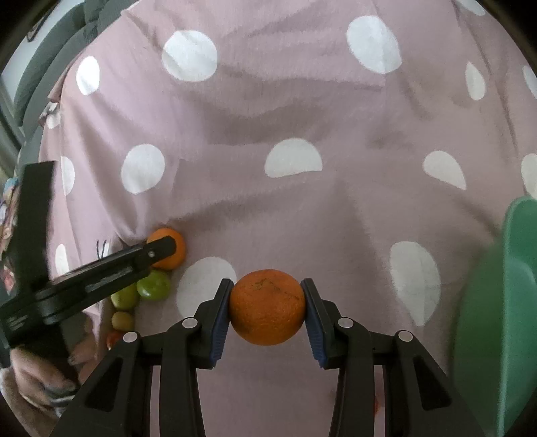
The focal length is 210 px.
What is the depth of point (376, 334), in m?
0.073
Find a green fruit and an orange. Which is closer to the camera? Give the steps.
Green fruit: at (155, 287), depth ~ 17.3 cm
Orange: at (267, 301), depth ~ 9.1 cm
Depths: 9.1 < 17.3
Answer: orange
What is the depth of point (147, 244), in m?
0.151
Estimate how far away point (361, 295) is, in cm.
13.4
